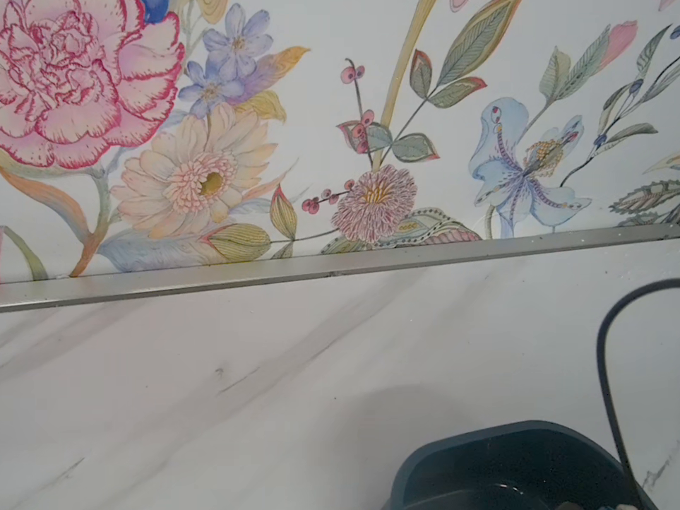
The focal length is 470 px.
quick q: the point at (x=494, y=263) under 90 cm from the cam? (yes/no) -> yes
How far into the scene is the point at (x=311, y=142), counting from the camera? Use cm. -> ~42.3 cm
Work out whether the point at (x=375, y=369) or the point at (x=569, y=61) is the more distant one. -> the point at (x=569, y=61)
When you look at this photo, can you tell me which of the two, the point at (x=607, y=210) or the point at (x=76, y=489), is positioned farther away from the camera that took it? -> the point at (x=607, y=210)
